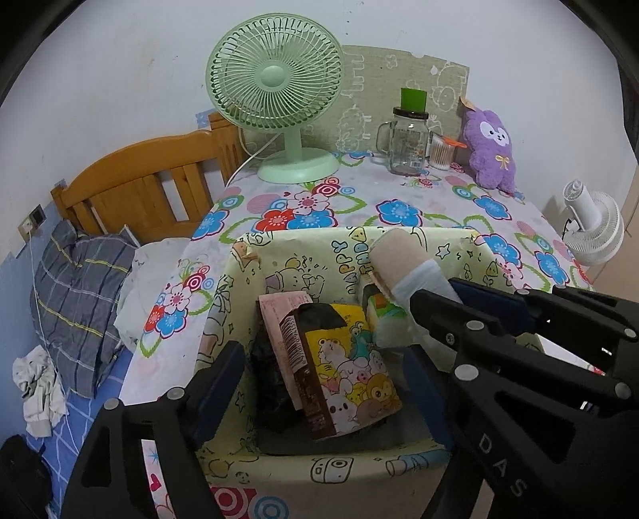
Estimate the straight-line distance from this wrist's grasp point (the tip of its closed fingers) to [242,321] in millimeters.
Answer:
60

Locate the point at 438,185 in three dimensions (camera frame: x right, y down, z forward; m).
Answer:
(0.237, -0.190, 0.436)

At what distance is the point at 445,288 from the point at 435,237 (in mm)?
69

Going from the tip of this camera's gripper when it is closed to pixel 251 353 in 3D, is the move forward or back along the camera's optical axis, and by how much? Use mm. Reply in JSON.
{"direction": "forward", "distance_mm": 31}

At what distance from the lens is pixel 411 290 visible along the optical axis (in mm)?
128

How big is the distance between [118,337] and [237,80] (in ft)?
2.332

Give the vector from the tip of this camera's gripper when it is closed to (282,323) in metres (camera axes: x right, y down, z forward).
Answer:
(-0.023, -0.009, 0.010)

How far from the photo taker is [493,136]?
395 millimetres

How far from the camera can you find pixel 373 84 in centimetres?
42.9

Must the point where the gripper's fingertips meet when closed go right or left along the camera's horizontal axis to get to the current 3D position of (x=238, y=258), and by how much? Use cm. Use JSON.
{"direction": "left", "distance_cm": 5.7}

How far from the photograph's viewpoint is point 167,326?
236 millimetres

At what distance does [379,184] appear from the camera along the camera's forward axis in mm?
434

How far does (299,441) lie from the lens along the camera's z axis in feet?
0.508

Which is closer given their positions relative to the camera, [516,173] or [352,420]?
[352,420]

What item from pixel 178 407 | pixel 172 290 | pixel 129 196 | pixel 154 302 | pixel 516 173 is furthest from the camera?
pixel 129 196

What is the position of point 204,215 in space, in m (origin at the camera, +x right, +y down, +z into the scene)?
(-0.363, -0.196, 0.679)

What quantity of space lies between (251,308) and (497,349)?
0.156m

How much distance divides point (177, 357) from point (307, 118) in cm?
39.1

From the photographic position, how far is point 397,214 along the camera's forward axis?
1.188 ft

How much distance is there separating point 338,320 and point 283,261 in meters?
0.072

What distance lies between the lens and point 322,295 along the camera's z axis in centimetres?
20.8

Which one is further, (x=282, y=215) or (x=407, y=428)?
(x=282, y=215)

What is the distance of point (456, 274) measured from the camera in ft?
0.626

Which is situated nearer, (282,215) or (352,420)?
(352,420)

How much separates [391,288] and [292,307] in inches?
3.07

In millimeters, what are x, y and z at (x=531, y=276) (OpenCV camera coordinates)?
(308, -4, 265)

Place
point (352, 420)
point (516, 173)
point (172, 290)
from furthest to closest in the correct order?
point (516, 173) > point (172, 290) > point (352, 420)
